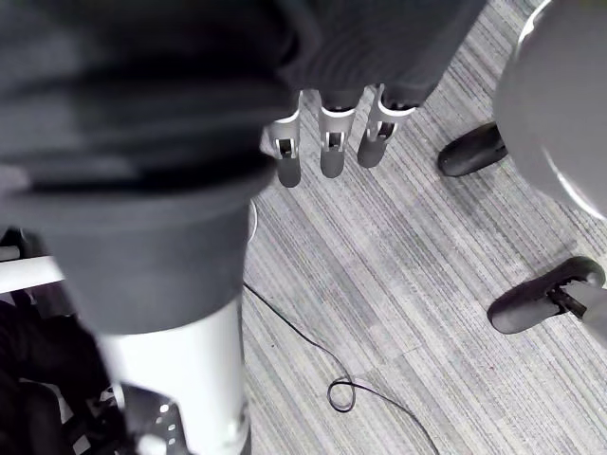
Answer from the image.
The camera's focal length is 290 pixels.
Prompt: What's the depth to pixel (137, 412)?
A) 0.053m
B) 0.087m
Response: B

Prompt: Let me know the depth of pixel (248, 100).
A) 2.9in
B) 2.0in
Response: B

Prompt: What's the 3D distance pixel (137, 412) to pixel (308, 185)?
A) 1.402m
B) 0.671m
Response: B

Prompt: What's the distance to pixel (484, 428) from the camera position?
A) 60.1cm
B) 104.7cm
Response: A

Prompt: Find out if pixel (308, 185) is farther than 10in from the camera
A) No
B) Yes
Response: B

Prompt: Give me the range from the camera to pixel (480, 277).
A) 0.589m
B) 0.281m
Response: A

